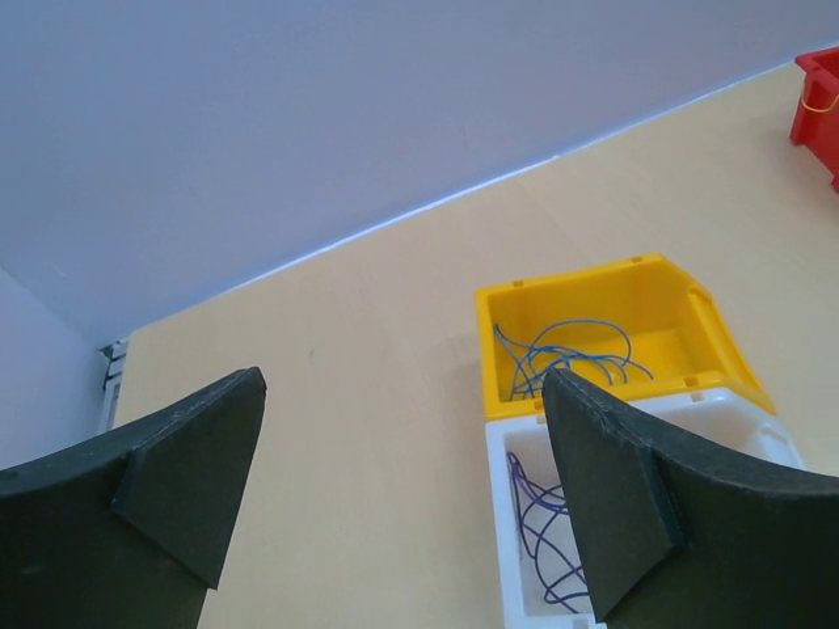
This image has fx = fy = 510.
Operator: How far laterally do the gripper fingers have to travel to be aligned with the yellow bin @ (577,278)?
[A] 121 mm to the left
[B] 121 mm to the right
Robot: [B] 121 mm to the right
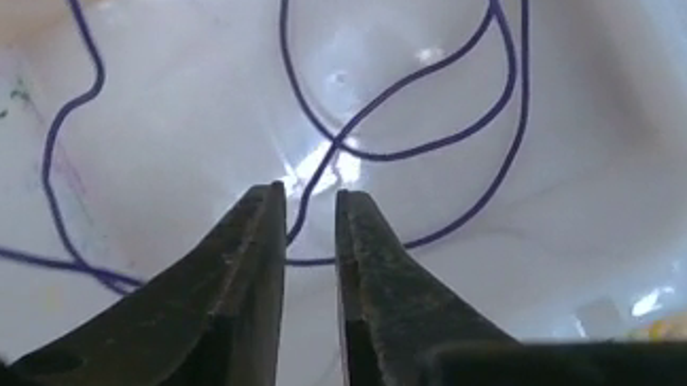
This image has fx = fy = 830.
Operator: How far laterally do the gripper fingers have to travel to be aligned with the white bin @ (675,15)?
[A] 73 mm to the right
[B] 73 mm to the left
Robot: [A] 73 mm to the right
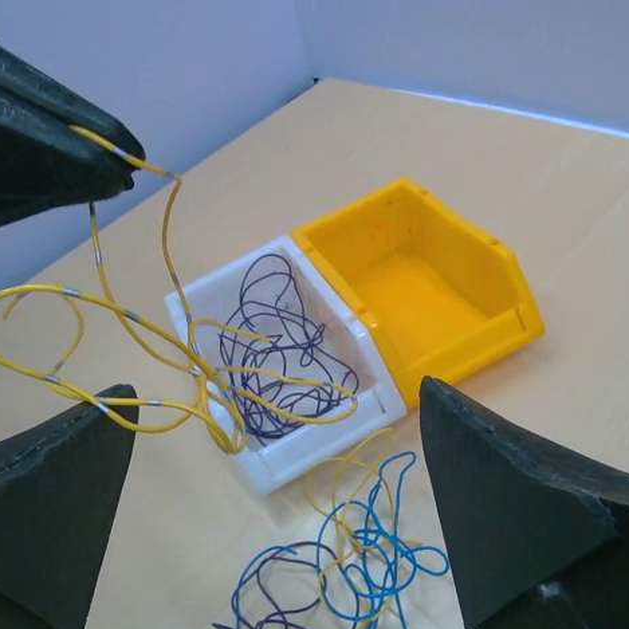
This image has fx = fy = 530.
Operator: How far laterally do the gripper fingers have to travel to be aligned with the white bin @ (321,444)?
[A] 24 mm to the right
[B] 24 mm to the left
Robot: [A] 24 mm to the right
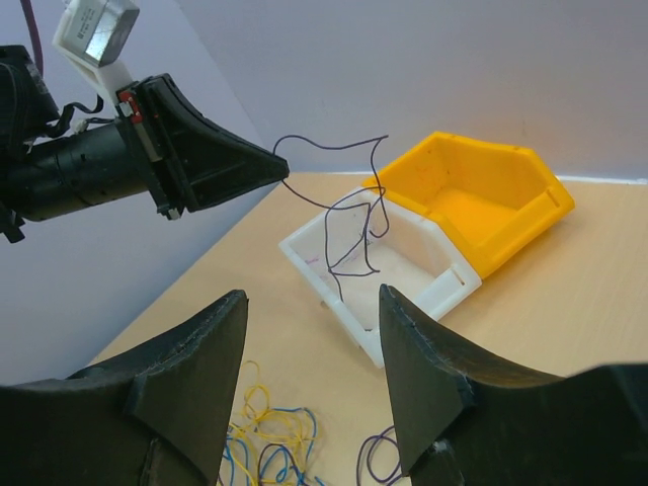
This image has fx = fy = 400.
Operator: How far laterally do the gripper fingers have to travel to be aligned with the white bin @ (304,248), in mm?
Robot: 19 mm to the left
